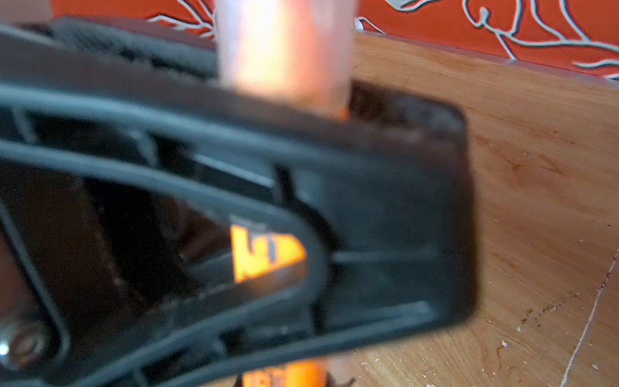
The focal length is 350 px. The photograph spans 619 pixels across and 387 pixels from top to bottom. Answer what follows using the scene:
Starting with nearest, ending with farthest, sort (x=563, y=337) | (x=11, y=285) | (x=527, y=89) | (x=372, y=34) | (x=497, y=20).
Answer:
(x=11, y=285), (x=563, y=337), (x=527, y=89), (x=497, y=20), (x=372, y=34)

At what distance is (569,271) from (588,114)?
0.202m

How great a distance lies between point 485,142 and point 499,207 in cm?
9.5

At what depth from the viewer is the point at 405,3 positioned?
2.082 ft

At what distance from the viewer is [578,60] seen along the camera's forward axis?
49.8 cm

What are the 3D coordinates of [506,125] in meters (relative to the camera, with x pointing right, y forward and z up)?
(0.253, 0.473, 0.083)

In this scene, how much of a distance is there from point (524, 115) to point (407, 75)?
18.8 cm

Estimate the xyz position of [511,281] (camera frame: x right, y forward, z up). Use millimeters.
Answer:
(197, 361, -81)

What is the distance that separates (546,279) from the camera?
354 mm

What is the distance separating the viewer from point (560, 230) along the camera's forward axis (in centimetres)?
37.5

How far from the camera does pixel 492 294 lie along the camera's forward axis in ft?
1.180

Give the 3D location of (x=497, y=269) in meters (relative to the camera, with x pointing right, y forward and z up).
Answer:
(0.189, 0.372, -0.072)

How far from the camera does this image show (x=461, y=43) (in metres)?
0.607

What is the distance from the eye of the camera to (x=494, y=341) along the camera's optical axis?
1.102ft

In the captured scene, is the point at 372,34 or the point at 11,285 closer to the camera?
the point at 11,285

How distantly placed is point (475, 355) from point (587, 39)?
40.6 cm

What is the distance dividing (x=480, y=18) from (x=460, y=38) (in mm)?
47

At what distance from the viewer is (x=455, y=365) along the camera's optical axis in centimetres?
33.4

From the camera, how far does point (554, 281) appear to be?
0.350 meters

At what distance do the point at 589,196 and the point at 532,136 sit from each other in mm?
95

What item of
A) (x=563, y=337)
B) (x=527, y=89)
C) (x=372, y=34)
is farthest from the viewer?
(x=372, y=34)

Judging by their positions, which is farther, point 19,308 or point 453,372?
point 453,372

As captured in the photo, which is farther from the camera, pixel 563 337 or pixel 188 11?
pixel 188 11
